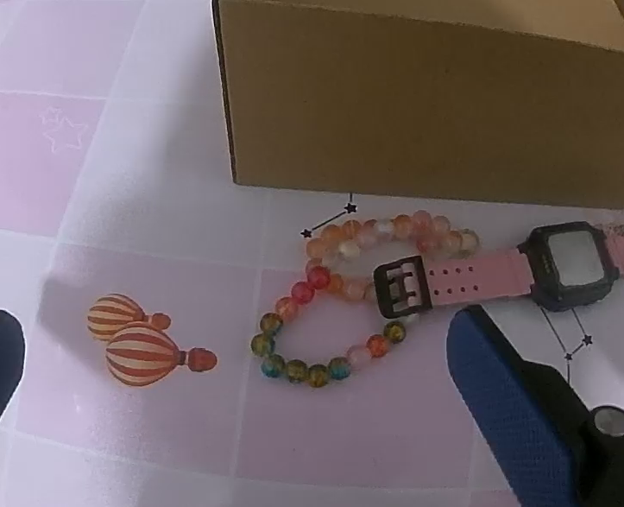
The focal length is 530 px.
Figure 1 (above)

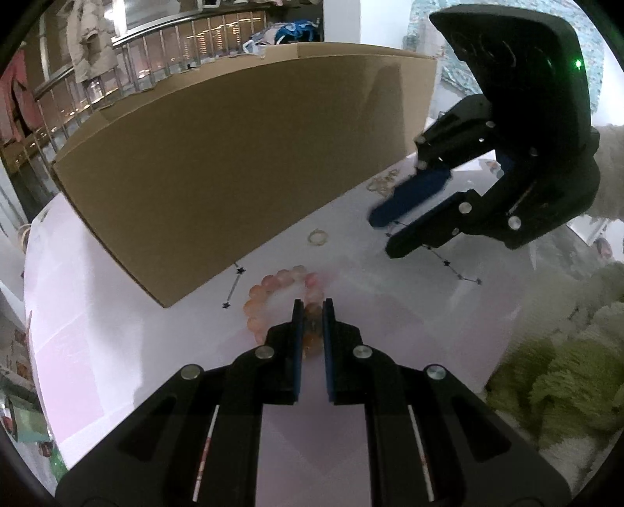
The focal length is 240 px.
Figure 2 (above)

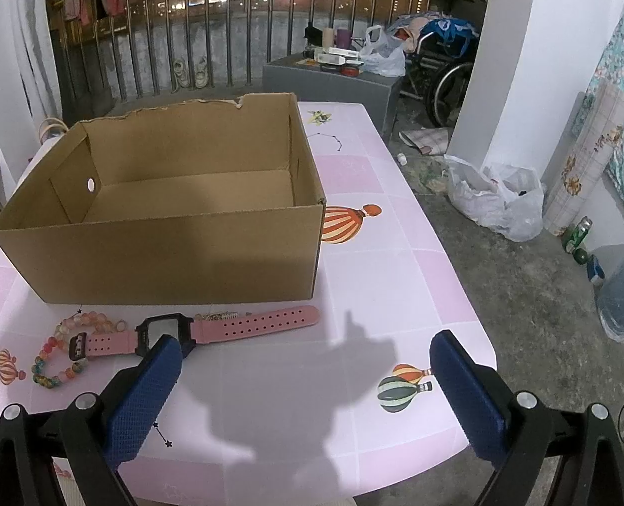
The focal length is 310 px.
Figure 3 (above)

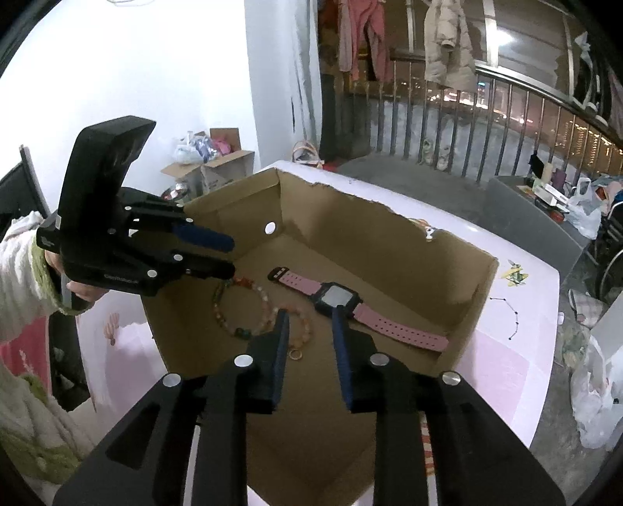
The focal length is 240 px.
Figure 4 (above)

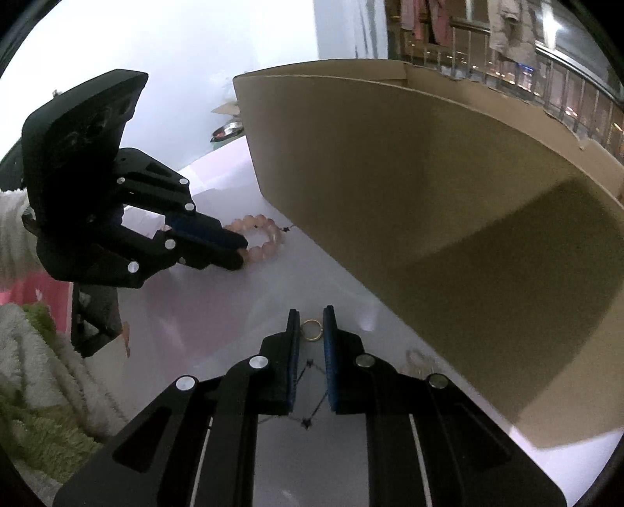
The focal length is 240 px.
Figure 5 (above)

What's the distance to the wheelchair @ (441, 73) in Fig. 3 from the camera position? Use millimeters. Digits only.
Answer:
1330
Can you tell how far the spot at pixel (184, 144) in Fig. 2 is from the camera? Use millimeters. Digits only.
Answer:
85
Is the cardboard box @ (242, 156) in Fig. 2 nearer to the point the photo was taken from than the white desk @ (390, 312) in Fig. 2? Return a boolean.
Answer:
true
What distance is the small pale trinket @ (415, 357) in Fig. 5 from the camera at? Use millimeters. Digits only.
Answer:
125
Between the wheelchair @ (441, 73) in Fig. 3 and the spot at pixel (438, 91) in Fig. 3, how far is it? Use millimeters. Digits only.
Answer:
113
